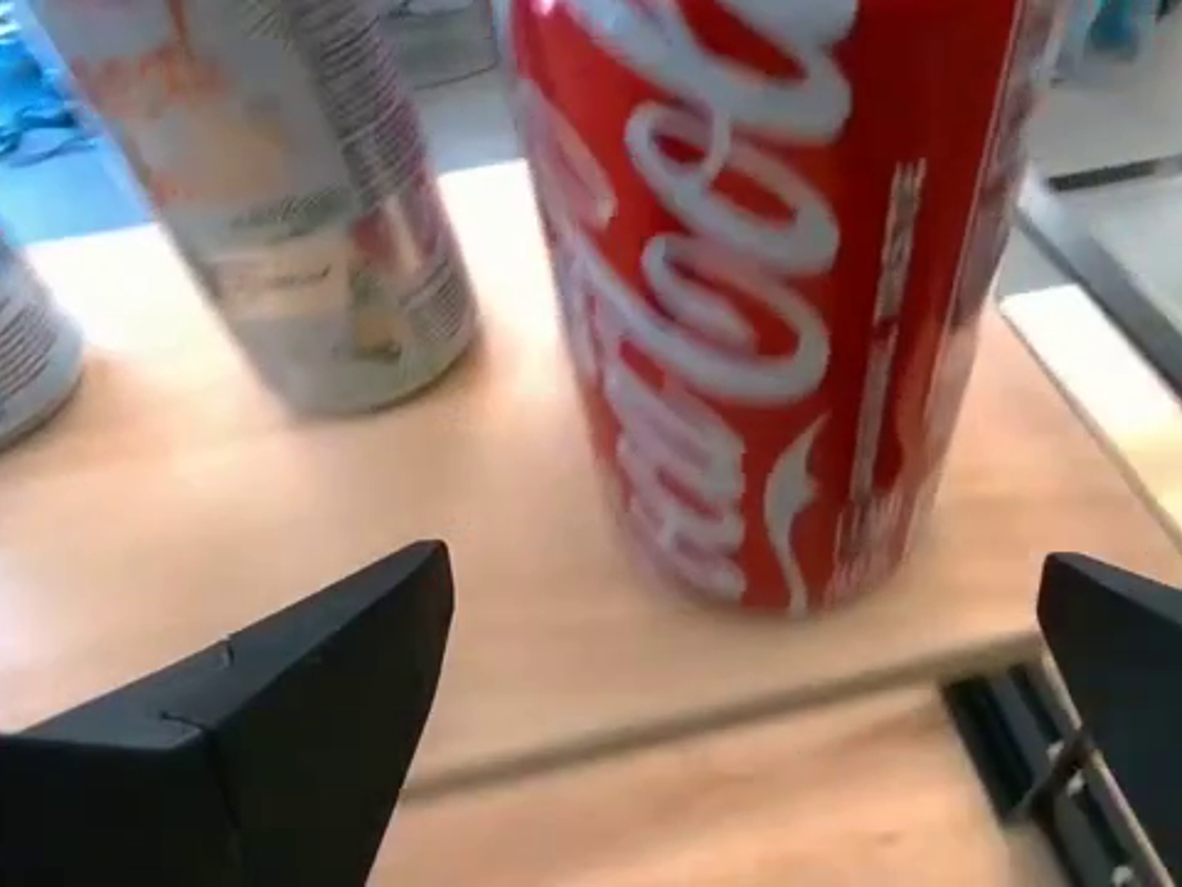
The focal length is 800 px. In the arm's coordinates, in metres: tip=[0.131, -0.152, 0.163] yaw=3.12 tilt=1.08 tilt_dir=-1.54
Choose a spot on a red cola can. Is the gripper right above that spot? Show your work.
Red cola can: at (786, 272)
Spot straight below the gripper: (770, 703)
Offset right in the picture ≈ 0.003 m
Offset up in the picture ≈ 0.012 m
Picture right, in the arm's axes = (cos(yaw), sin(yaw)) = (cos(3.12), sin(3.12)) = (-1.000, 0.022)
Picture up, in the arm's axes = (-sin(yaw), cos(yaw)) = (-0.022, -1.000)
Move = offset right × picture right + offset up × picture up = 0.003 × (-1.000, 0.022) + 0.012 × (-0.022, -1.000) = (-0.003, -0.012) m
Goal = tip + move = (0.131, -0.152) + (-0.003, -0.012) = (0.128, -0.164) m
Distance to move = √((-0.003)² + (-0.012)²) = 0.012 m
Lined up (within 0.02 m)? 0.012 < 0.02, so yes
